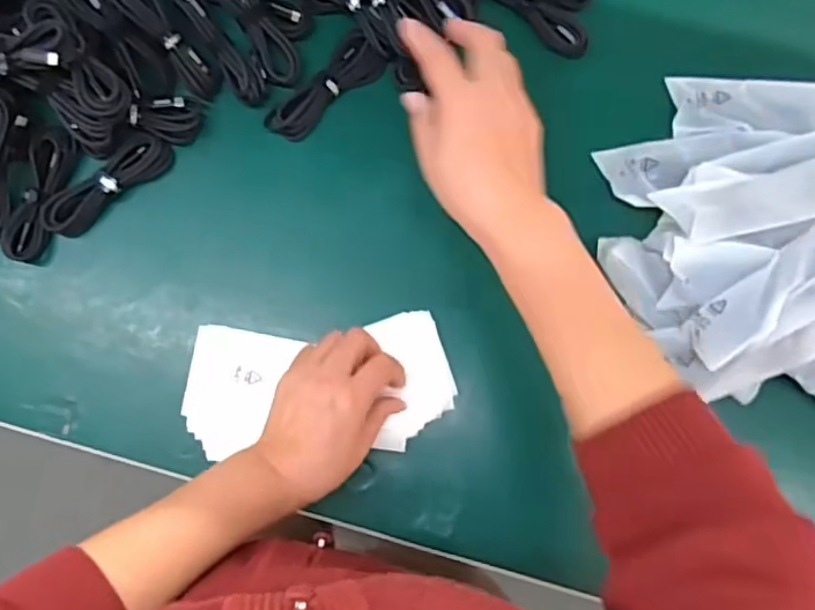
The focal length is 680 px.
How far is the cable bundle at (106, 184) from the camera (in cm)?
55.0
